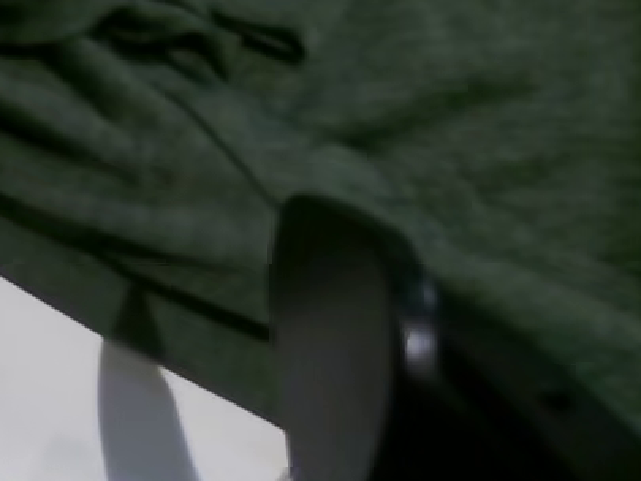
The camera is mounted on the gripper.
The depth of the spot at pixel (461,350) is 8.4 centimetres.
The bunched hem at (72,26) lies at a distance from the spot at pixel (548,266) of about 11.5 centimetres.
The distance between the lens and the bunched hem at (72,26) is 16.4 centimetres.
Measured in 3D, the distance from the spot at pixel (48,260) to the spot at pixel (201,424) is 5.1 centimetres.
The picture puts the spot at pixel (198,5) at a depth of 17.8 centimetres.
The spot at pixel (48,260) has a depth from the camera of 18.5 centimetres.
